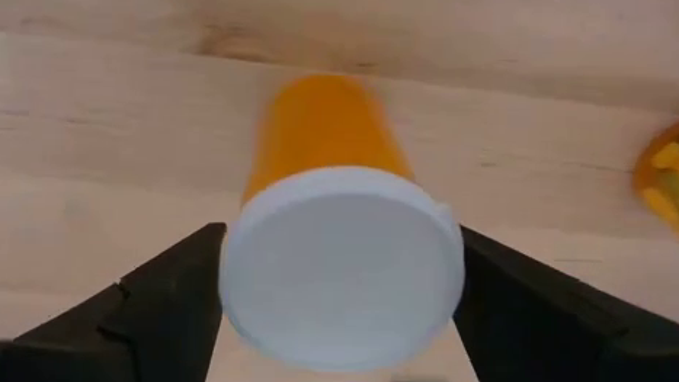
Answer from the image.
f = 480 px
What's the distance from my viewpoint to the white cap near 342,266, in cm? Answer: 8.3cm or so.
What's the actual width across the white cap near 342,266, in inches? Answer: The white cap near 342,266: about 1.7in.
